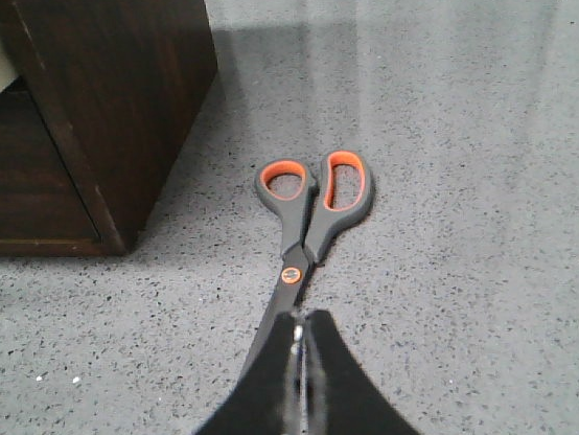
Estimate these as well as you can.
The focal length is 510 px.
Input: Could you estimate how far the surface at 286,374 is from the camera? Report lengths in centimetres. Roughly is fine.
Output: 8 cm
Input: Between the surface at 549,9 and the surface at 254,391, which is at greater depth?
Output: The surface at 549,9
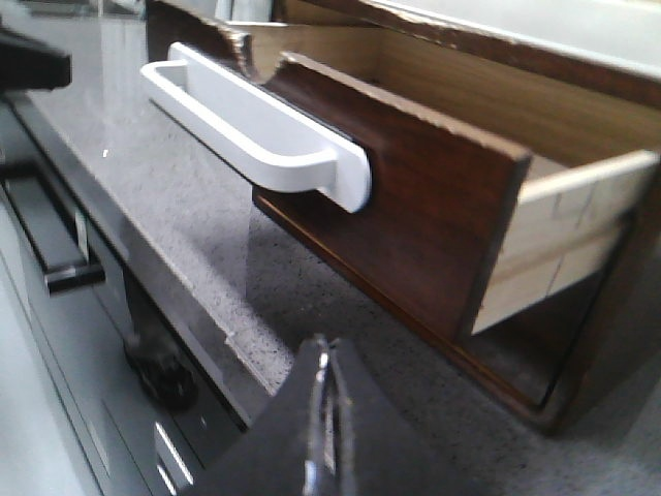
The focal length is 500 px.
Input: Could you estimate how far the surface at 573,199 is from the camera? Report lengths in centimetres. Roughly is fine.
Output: 20 cm
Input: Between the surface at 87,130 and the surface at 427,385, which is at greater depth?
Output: The surface at 87,130
